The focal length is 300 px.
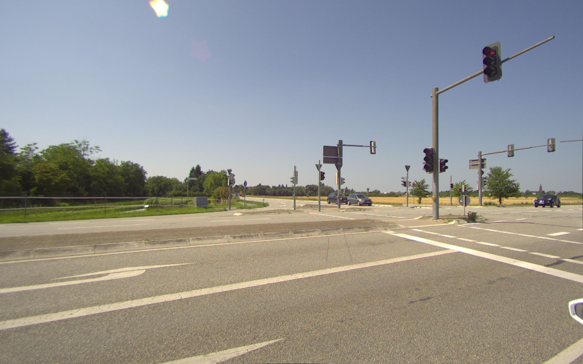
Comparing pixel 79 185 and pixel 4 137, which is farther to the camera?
pixel 79 185

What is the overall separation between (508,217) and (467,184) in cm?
5186

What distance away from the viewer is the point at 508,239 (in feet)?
27.9

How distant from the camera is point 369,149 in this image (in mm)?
32327

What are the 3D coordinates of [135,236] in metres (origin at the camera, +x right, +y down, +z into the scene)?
(-3.85, 1.22, 7.30)

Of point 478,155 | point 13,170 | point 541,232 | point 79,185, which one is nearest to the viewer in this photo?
point 541,232

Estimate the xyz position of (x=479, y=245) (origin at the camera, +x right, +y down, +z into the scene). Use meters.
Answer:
(4.77, 1.51, 7.67)

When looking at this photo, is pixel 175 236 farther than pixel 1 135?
No

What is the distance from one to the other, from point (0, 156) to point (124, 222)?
57.5m

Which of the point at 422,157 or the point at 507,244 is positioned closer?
the point at 507,244

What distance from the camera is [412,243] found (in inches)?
311

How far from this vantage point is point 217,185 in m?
66.0

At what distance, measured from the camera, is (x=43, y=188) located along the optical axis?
195 feet

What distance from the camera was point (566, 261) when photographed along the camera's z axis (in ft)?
20.2

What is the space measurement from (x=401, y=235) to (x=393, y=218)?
538 cm

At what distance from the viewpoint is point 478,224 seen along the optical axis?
1242 centimetres

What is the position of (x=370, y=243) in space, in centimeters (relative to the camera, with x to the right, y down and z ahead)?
(200, 148, 778)

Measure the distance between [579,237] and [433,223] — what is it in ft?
14.4

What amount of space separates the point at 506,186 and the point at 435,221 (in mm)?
57769

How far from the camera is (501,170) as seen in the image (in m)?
61.4

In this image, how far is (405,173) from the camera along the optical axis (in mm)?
34777

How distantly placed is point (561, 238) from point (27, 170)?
3135 inches

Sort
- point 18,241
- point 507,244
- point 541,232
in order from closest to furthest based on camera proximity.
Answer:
point 18,241
point 507,244
point 541,232
